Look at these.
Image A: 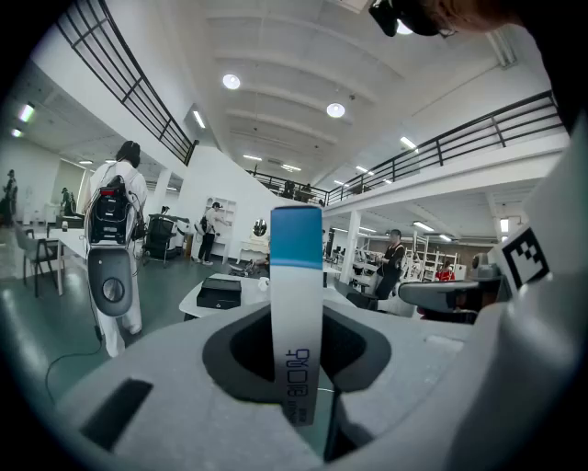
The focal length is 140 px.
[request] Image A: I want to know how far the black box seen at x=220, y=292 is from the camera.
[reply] 0.75 m
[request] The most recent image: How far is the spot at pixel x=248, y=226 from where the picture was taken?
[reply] 4.34 m
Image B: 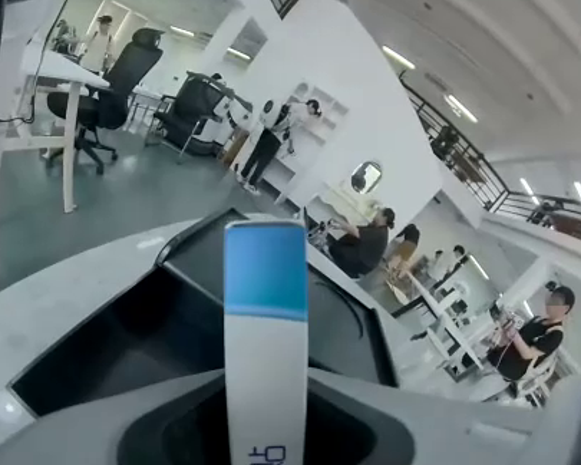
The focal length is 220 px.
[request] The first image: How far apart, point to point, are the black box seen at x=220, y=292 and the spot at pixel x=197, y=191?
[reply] 4.45 m
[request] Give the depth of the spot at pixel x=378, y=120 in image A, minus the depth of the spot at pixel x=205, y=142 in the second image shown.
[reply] 0.86 m
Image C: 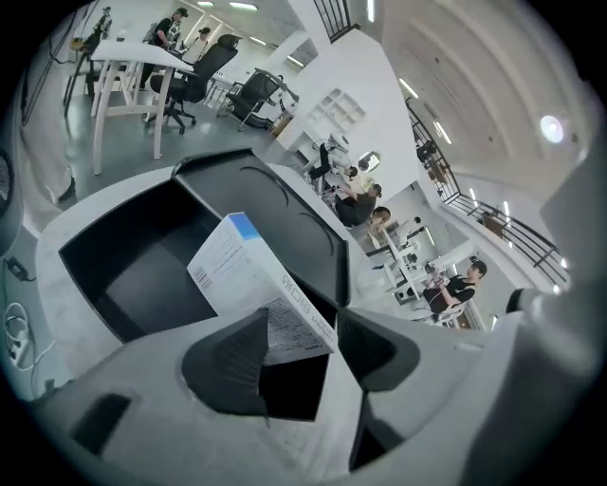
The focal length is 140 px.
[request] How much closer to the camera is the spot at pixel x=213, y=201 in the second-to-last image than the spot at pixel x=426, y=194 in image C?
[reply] 1.84 m
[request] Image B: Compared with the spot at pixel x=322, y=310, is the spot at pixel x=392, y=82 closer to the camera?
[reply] No
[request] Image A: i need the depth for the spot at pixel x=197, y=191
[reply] 3.88 m
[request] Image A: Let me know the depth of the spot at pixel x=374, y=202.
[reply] 3.58 m
